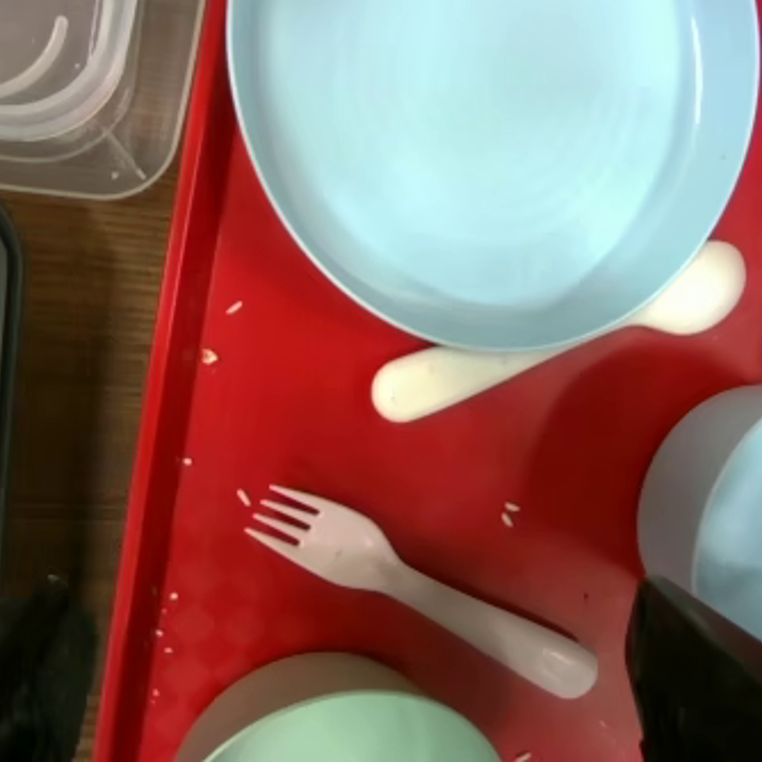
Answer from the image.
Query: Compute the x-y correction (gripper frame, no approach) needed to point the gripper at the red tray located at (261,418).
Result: Left by 0.032 m, down by 0.054 m.
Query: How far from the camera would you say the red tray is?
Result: 0.244 m.
